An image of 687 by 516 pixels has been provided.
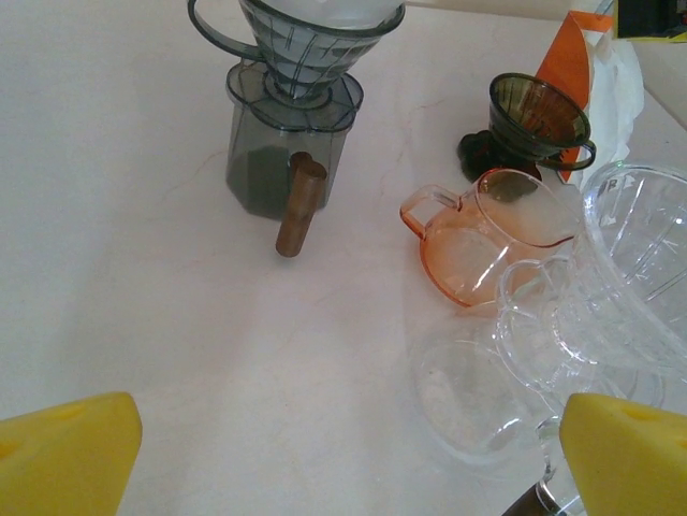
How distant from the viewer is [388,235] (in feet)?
1.226

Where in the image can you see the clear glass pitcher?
(601, 269)

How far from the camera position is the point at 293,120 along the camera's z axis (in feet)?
0.914

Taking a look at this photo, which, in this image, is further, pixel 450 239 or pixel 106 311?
pixel 450 239

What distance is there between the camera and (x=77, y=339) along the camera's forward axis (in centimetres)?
26.3

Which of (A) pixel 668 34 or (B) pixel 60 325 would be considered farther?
(A) pixel 668 34

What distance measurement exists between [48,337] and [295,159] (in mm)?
193

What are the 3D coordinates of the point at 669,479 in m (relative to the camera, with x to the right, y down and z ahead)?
(0.050, 0.034, 0.064)

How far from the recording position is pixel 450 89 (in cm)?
53.0

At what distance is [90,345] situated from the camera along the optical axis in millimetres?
263

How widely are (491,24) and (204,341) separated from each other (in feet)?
2.163

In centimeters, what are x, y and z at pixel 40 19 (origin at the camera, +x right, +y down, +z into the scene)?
(-30.0, -23.4, 41.3)

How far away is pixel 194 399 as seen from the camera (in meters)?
0.262

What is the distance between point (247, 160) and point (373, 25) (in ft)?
0.431

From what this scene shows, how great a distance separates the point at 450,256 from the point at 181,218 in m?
0.214

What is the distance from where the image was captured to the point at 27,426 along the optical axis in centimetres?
7.5

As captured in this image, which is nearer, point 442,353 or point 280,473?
point 280,473

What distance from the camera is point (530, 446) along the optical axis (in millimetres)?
299
